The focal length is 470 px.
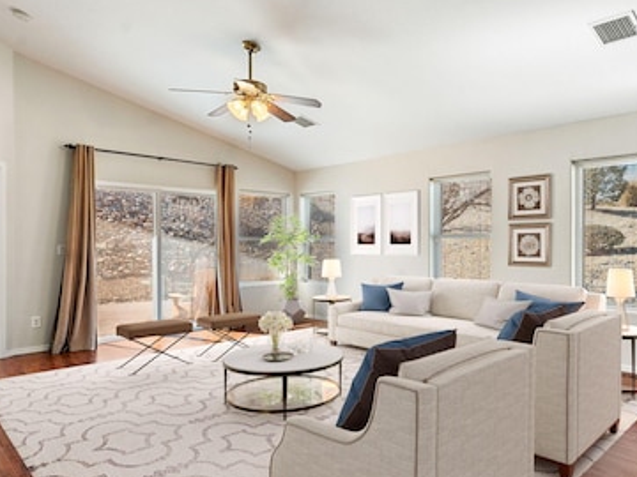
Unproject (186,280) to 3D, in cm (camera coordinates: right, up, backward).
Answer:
(-183, -61, -738)

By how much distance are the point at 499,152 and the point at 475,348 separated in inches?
158

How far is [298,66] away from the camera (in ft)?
16.1

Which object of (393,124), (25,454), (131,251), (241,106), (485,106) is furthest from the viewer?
(131,251)

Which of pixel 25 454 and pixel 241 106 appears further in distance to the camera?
pixel 241 106

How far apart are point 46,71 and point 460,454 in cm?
653

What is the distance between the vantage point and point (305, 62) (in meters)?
4.78

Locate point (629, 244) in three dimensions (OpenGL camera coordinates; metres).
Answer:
(3.17, -0.06, -4.27)

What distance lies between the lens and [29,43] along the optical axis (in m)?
5.78

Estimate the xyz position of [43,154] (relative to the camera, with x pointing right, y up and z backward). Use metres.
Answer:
(-3.14, 0.99, -6.31)

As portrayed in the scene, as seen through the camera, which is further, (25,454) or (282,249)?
(282,249)

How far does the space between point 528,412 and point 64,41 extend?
5.73 m

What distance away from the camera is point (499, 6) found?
3144 mm

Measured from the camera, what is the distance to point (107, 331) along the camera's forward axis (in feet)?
22.3

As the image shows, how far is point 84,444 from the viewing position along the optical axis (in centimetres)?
331

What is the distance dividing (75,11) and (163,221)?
3004mm

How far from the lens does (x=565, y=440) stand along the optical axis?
2.33 meters

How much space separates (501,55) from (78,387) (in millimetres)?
4685

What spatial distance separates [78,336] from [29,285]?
81 centimetres

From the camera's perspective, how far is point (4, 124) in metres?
5.91

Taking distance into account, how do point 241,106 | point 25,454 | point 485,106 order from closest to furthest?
point 25,454
point 241,106
point 485,106

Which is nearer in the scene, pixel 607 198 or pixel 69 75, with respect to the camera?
pixel 607 198

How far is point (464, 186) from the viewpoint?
5.87m
